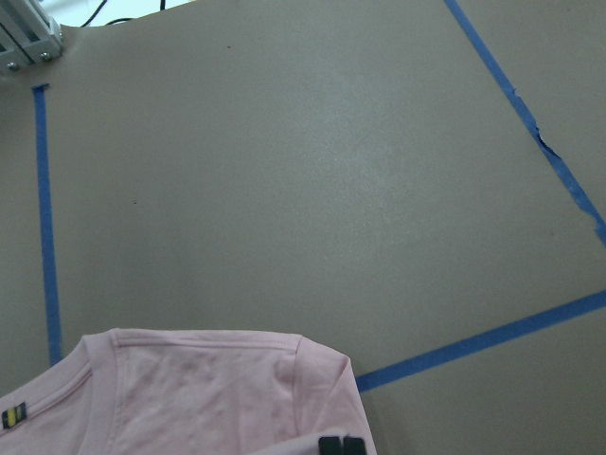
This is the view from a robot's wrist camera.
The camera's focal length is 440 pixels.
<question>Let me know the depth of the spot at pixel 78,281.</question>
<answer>331 millimeters</answer>
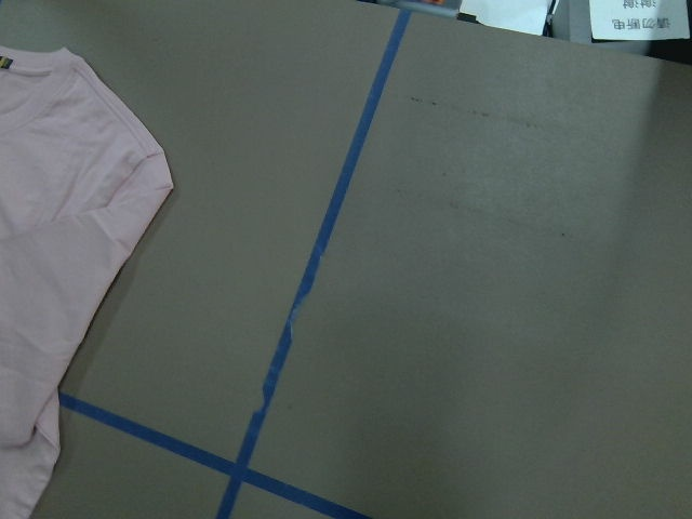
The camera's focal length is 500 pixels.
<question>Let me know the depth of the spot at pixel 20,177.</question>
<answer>454 millimeters</answer>
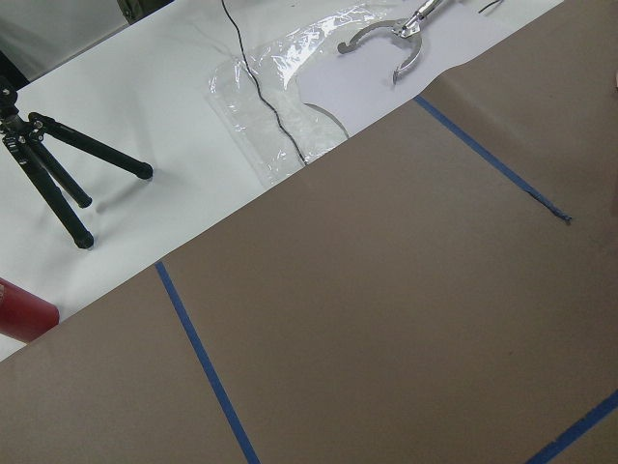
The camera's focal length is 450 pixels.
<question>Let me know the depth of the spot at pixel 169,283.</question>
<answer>541 millimeters</answer>
